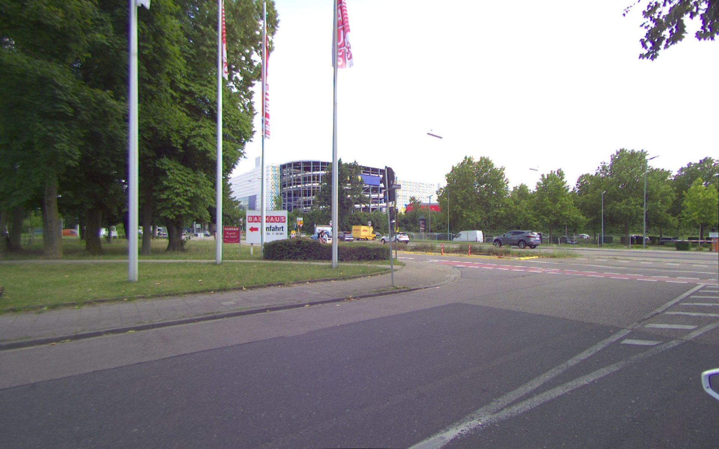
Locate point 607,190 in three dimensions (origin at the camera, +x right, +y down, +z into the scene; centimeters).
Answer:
(4555, -661, 6855)

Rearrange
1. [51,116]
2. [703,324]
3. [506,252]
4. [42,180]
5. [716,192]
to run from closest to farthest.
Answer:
[703,324], [51,116], [42,180], [506,252], [716,192]

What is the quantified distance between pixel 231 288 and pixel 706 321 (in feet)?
30.7

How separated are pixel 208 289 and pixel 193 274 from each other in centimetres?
173

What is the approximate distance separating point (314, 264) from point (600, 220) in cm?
7351

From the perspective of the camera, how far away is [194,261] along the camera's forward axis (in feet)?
44.3

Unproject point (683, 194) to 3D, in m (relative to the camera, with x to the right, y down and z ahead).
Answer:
(53.63, -5.36, 61.56)

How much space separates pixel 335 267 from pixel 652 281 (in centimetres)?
920

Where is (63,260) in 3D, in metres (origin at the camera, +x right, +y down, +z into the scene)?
(-10.78, 1.15, 13.29)

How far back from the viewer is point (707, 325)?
5.66 meters

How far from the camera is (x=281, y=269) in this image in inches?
457

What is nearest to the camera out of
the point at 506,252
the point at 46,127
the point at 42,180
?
the point at 46,127

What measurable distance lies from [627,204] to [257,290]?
75172 mm

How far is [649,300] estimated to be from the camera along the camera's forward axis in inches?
298

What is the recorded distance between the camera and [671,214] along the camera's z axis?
218 ft

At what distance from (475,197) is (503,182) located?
5765 mm

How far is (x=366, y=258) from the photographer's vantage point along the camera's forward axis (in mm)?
16243

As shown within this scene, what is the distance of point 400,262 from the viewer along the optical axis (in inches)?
622

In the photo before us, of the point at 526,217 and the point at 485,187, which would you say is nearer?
the point at 526,217

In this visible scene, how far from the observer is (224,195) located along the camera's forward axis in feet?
83.9

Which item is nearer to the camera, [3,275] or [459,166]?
[3,275]

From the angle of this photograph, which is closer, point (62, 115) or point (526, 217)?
point (62, 115)

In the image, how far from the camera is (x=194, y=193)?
1808 centimetres
